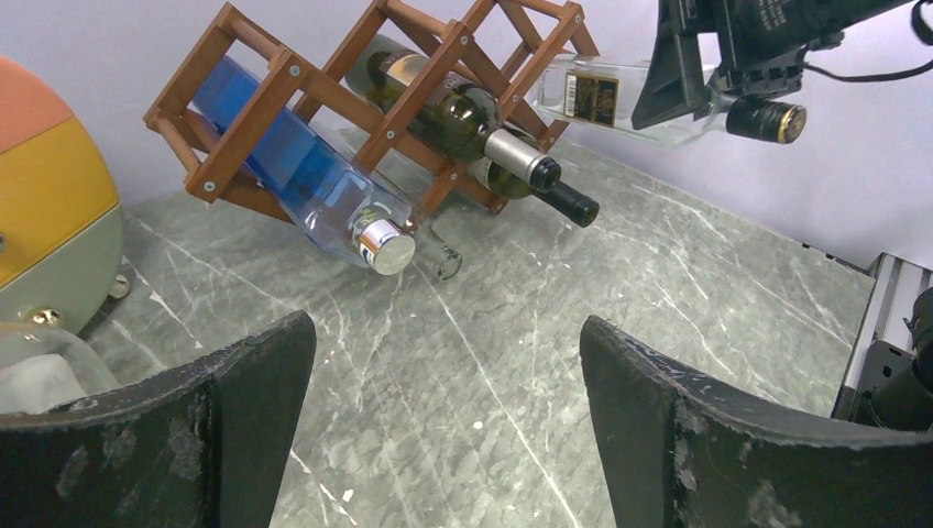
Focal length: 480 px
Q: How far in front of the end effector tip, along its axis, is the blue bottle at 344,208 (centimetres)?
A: approx. 15.7 cm
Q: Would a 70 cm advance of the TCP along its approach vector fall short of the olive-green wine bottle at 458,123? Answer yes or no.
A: no
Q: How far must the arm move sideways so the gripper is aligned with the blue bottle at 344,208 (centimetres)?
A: left by 7.9 cm
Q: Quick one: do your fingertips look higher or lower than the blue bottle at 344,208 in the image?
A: lower
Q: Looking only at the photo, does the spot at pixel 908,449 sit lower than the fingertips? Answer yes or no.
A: yes
